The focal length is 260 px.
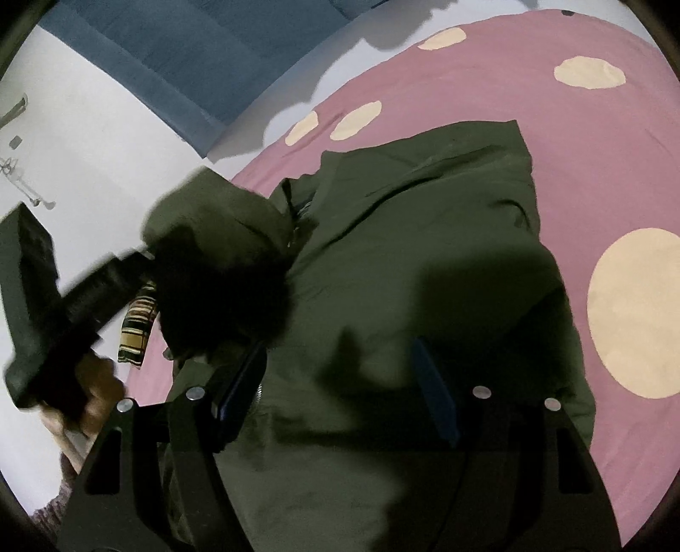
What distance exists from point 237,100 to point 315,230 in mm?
642

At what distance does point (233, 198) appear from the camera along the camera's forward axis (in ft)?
0.703

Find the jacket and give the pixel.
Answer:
(425, 221)

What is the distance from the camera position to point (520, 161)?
0.481 feet

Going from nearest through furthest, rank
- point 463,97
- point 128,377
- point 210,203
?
1. point 210,203
2. point 463,97
3. point 128,377

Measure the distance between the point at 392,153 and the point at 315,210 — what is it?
0.114 m

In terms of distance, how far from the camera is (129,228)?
1020mm

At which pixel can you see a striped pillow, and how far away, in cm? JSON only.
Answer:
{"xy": [136, 327], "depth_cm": 67.3}

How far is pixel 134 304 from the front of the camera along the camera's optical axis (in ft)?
2.466

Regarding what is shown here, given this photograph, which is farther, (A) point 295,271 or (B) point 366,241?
(A) point 295,271

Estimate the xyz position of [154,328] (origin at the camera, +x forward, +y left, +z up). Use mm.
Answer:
(695, 620, -177)

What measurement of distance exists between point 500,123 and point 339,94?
0.445 m

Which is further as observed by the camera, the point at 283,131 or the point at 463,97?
the point at 283,131

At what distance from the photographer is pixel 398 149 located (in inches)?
9.76

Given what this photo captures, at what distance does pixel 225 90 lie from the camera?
570 millimetres

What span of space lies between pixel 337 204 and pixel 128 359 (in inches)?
35.65

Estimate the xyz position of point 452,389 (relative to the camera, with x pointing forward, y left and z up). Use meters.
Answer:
(0.075, -0.036, -0.037)

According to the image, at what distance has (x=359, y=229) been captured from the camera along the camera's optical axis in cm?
22.2

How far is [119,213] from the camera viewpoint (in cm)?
97.3
